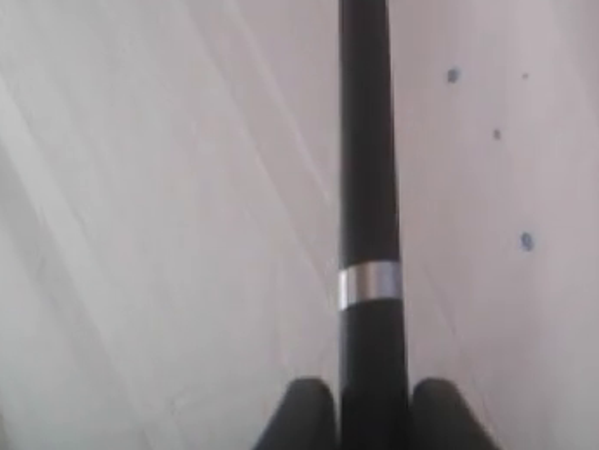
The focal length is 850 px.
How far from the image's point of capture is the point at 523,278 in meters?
0.496

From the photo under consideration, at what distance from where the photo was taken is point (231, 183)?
643mm

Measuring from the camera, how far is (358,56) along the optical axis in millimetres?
150

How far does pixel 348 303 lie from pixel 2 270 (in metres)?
0.908

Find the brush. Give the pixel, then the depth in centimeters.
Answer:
[365, 132], 13.9 centimeters

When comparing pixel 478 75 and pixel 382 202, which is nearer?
pixel 382 202

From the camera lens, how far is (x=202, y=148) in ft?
2.140

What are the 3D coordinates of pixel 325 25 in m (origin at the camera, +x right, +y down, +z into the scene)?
(0.016, -0.124, 0.529)

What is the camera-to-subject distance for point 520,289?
0.501 meters

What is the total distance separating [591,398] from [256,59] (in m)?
0.305

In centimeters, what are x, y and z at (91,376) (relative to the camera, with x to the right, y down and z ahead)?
(-21.5, 15.6, 90.8)

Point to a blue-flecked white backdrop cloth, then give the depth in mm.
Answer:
[65, 186], 813 mm

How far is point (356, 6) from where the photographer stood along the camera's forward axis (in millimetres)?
158

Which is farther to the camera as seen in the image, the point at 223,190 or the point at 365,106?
the point at 223,190

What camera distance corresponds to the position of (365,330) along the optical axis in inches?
4.59

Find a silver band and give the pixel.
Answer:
(372, 285)

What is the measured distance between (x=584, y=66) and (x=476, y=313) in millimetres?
175

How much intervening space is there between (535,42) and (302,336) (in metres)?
0.302

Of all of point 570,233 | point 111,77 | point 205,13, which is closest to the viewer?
point 570,233

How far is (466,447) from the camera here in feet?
0.310
